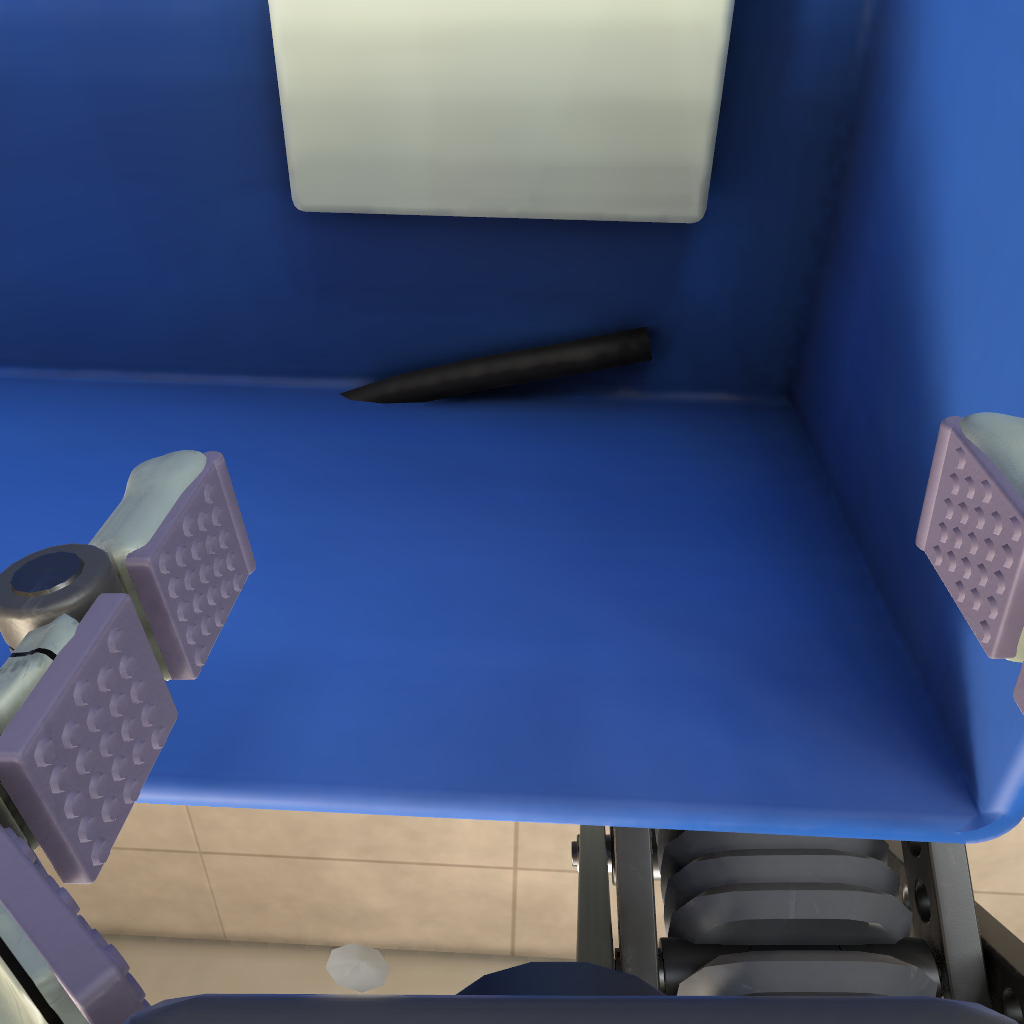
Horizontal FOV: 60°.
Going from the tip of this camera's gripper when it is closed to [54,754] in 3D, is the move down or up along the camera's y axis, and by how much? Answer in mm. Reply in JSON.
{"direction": "down", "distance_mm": 28}

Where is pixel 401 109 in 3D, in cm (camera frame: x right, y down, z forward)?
(-3.0, -10.9, 24.1)

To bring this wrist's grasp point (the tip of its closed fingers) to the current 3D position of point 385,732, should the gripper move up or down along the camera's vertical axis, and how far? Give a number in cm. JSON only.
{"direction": "down", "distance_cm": 4.9}

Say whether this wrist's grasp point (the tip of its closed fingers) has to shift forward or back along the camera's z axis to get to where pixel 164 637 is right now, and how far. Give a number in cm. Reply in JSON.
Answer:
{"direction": "back", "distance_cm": 1.8}

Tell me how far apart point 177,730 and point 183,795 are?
15 millimetres

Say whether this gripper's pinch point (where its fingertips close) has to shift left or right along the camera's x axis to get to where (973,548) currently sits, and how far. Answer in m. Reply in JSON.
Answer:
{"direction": "right", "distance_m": 0.052}

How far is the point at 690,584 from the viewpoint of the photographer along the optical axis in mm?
227

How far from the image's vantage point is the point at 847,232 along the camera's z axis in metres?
0.260

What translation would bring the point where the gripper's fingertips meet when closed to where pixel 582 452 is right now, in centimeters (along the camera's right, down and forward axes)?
(1.3, -1.6, 14.1)

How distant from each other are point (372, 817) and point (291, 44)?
5.078 feet

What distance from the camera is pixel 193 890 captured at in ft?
5.802

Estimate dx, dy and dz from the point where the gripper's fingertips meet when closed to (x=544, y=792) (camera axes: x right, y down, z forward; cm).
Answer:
(-0.3, 5.8, 3.3)

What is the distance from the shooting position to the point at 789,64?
253mm

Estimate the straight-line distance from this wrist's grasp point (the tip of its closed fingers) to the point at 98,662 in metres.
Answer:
0.071

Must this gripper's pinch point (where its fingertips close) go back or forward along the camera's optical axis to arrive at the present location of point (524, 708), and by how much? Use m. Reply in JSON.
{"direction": "forward", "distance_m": 0.051}

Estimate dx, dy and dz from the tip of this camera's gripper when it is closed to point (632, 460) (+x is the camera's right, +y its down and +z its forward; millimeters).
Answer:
(28, -13, 138)

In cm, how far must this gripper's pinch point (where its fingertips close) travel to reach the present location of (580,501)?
11.9

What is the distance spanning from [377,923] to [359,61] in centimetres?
185.0

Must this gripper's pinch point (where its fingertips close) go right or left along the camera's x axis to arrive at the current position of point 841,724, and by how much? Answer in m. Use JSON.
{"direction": "right", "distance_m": 0.060}

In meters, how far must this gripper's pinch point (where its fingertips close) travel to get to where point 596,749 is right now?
0.067
